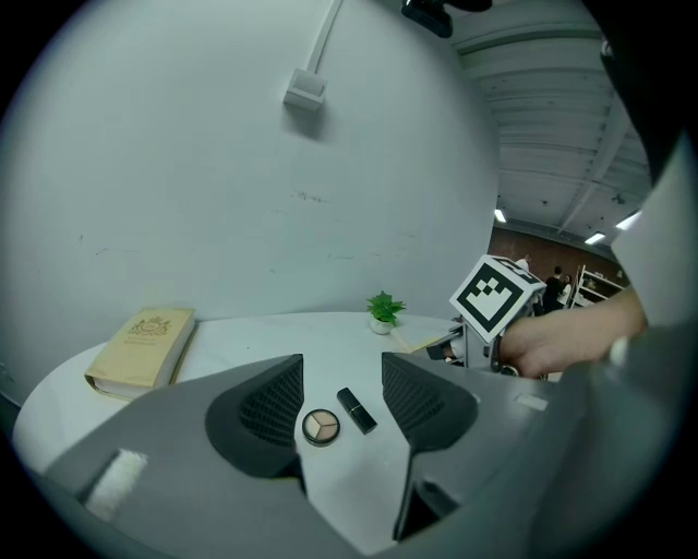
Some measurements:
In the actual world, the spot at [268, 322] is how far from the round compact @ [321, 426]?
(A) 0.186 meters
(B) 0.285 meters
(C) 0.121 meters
(B)
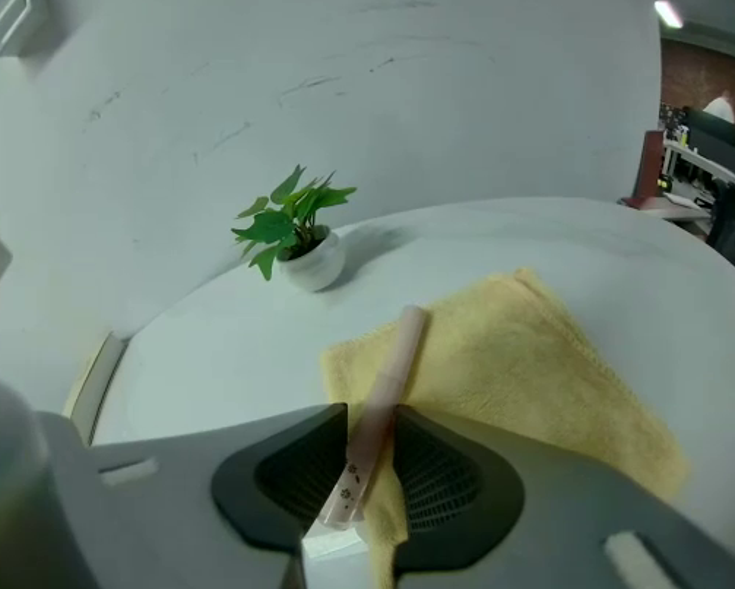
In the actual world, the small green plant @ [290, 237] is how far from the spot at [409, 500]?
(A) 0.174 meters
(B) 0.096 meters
(A)
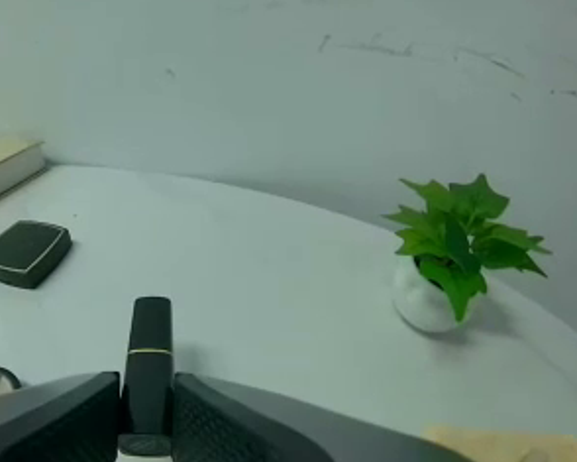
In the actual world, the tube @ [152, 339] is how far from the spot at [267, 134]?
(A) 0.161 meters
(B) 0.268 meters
(B)
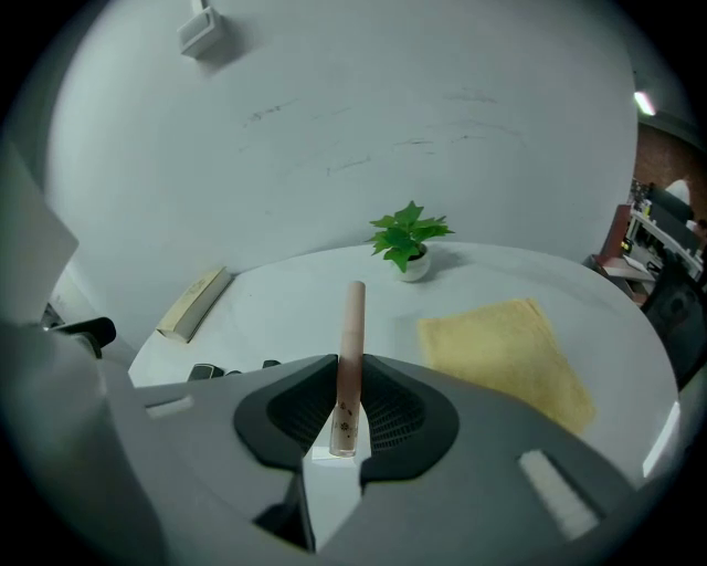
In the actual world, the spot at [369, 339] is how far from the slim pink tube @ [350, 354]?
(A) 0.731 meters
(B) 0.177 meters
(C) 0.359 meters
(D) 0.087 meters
(D)
